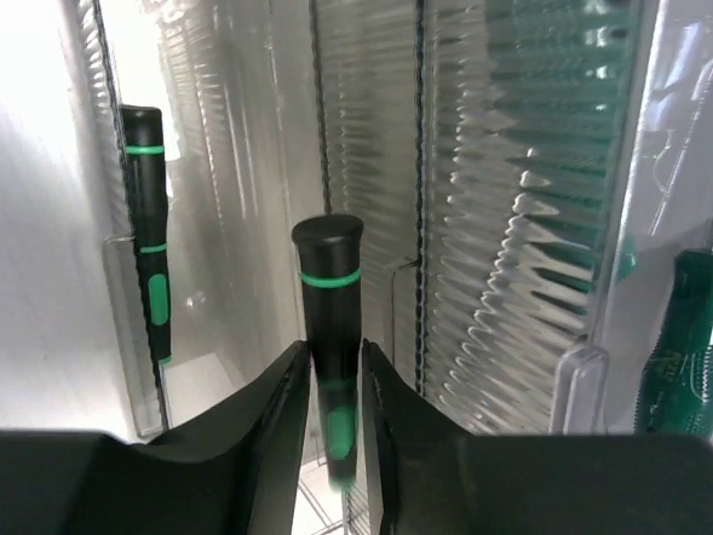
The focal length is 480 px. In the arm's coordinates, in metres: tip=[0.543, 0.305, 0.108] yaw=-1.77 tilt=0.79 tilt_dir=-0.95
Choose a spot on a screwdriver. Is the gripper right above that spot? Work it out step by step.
Screwdriver: pixel (326, 241)
Where the gripper would land: (335, 350)
Offset right in the picture ≈ -0.014 m
Offset up in the picture ≈ 0.040 m
Picture right, in the arm's axes = (cos(yaw), sin(yaw)) = (cos(-1.77), sin(-1.77)) = (-0.198, -0.980)
Picture up, in the arm's axes = (-sin(yaw), cos(yaw)) = (0.980, -0.198)
Move = offset right · picture right + offset up · picture up = -0.014 · (-0.198, -0.980) + 0.040 · (0.980, -0.198) = (0.042, 0.006) m
New position = tip + move = (0.543, 0.305) + (0.042, 0.006) = (0.585, 0.311) m
Length of the move = √(0.042² + 0.006²) = 0.042 m
Lined up (within 0.02 m)? 0.042 ≥ 0.02, so no
